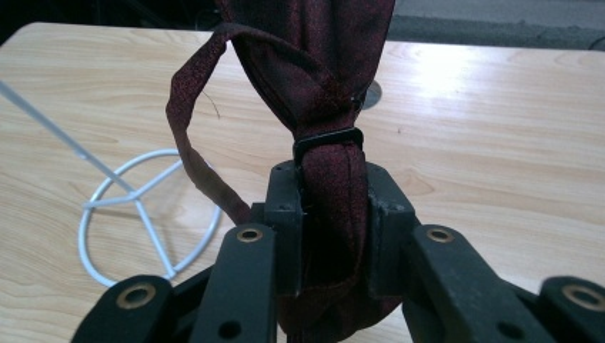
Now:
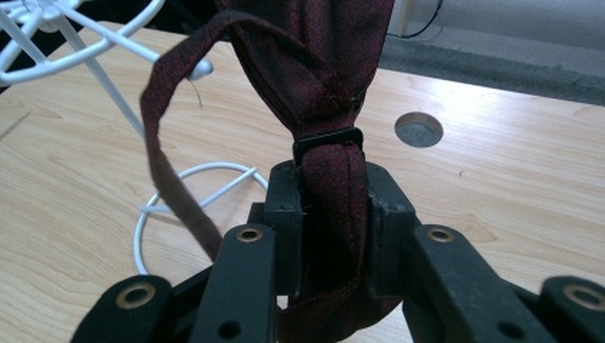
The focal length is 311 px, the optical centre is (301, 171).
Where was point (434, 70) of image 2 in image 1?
[401, 39]
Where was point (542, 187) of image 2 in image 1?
[478, 134]
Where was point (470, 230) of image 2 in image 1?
[408, 185]
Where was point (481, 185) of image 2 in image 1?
[419, 139]
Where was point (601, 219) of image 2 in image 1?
[532, 158]
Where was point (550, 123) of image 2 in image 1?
[485, 71]
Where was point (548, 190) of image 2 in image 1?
[484, 137]
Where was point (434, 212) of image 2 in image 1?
hidden
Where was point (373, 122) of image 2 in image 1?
hidden
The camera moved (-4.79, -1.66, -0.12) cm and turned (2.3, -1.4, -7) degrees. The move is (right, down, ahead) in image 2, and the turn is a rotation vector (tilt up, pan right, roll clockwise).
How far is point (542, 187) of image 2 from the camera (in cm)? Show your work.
Match in image 1: (478, 134)
Lens distortion: small
Without the rotation = (478, 134) rotated by (-2.3, 1.4, 7) degrees = (490, 169)
Parallax in x = 490 - 542 = -52 px
Pixels from centre = 490 - 301 = 189 px
Depth = (focal length * move right - pixels from centre * move ahead) / parallax = (311 * (-4.79) - 189 * (-0.12)) / (-52) = (-1489.69 - (-22.68)) / (-52) = -1467.01 / (-52) = 28.2 cm
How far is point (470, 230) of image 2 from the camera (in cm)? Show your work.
Match in image 1: (408, 185)
Lens distortion: small
Without the rotation = (408, 185) rotated by (-2.3, 1.4, 7) degrees = (414, 211)
Parallax in x = 414 - 470 = -56 px
Pixels from centre = 414 - 301 = 113 px
Depth = (focal length * move right - pixels from centre * move ahead) / parallax = (311 * (-4.79) - 113 * (-0.12)) / (-56) = (-1489.69 - (-13.56)) / (-56) = -1476.13 / (-56) = 26.4 cm
